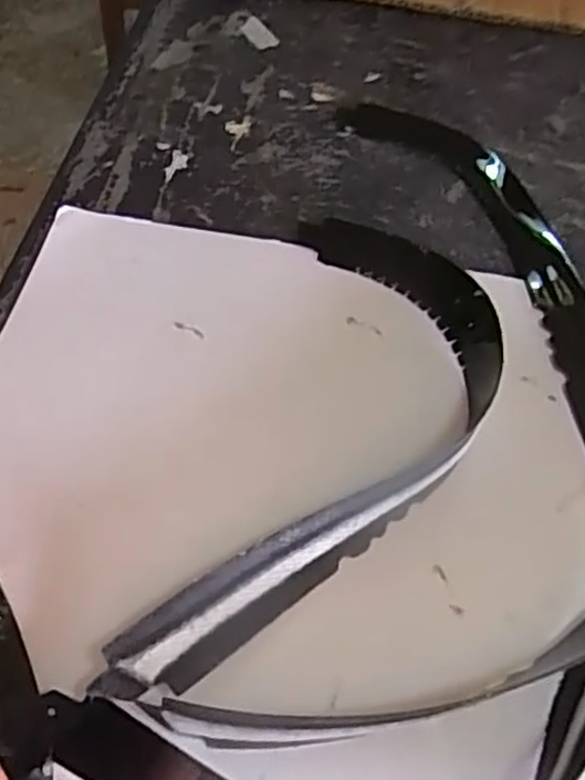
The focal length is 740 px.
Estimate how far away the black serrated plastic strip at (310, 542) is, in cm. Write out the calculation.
Endpoints: (389, 234), (175, 694)
True span ≈ 14.0 cm
Apparent span = √((389 - 175)² + (694 - 234)²) = 507 px
Depth = focal length · true span / apparent span = 740 · 14.0 / 507 = 20.4 cm
